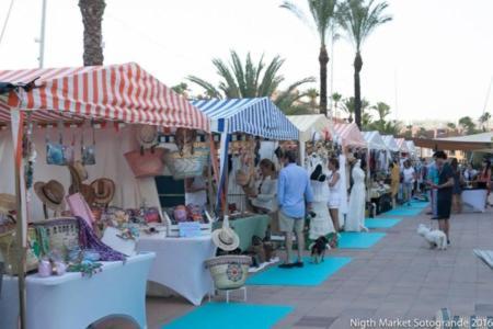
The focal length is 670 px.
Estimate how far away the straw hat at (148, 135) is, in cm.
827.3
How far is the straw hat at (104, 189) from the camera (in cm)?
762.1
